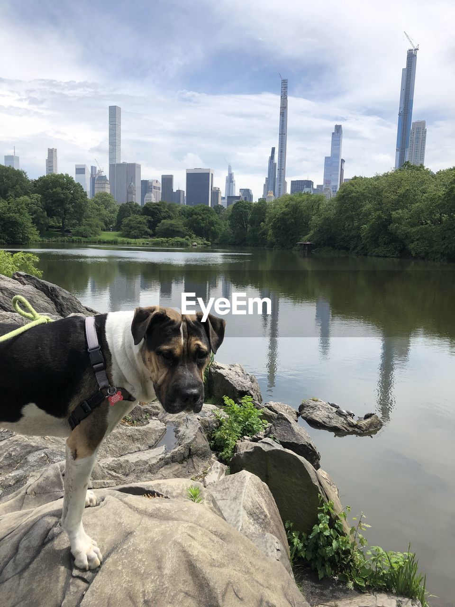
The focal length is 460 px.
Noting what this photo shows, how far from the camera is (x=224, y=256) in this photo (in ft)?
223

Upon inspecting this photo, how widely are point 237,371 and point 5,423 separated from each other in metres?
7.56

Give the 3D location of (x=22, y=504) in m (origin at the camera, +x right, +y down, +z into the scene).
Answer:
(-1.90, 1.86, 4.23)

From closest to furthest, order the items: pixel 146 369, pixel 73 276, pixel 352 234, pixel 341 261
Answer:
pixel 146 369
pixel 73 276
pixel 341 261
pixel 352 234

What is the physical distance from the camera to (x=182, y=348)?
10.6ft

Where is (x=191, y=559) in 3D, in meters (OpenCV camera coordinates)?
(-0.25, 1.79, 3.20)

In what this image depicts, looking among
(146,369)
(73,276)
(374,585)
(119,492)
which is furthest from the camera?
(73,276)

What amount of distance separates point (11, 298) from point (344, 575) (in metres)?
9.87

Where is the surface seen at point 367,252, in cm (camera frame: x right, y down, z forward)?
(2229, -811, 7275)

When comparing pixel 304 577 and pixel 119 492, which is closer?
pixel 119 492

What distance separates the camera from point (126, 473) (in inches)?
220

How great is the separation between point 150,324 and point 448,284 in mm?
34012

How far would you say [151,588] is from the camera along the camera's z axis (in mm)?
3037

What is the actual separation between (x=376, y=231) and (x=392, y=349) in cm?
5775

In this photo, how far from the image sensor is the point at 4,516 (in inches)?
154

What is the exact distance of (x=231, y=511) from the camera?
4.60 metres

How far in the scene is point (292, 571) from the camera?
4965mm

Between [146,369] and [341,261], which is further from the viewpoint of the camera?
[341,261]

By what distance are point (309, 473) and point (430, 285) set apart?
99.3ft

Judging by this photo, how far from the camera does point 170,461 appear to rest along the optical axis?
6.08 m

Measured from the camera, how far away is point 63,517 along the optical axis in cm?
331

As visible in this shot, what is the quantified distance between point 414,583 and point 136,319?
4276 mm

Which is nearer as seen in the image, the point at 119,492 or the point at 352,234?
the point at 119,492
